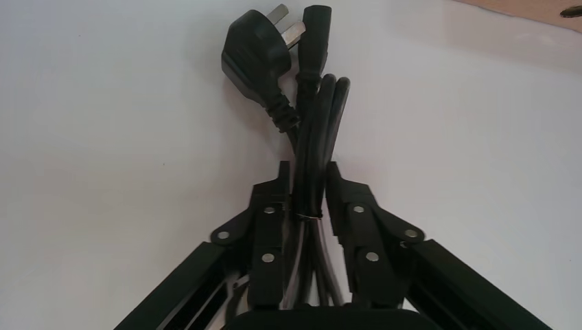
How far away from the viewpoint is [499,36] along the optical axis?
0.211m

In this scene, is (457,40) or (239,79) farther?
(457,40)

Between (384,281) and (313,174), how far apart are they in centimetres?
6.5

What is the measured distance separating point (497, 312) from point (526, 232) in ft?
0.646

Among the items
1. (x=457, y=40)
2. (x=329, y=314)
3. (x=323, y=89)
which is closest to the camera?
(x=329, y=314)

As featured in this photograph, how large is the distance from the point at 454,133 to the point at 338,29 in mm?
104

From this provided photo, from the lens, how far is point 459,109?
20.3cm

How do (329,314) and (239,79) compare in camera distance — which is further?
(239,79)

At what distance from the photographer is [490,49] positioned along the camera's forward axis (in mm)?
209

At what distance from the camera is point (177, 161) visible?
160 mm

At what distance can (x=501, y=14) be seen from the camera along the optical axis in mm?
210

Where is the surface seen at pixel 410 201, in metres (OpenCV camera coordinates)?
(0.076, 0.021, 0.194)

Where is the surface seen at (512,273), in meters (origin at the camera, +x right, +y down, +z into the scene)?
(0.160, 0.076, 0.215)

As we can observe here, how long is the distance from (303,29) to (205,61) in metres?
0.056

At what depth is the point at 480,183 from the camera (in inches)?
8.21

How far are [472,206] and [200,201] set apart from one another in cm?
18.1

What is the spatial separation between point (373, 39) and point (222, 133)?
4.32 inches

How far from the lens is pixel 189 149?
0.161 m

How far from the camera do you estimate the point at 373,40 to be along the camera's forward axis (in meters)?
0.185

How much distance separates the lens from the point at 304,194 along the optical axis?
0.135 m

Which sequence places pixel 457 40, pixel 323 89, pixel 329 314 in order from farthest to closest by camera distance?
pixel 457 40, pixel 323 89, pixel 329 314

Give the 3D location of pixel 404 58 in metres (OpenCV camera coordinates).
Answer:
(0.072, -0.070, 0.192)

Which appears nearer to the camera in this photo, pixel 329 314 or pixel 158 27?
pixel 329 314
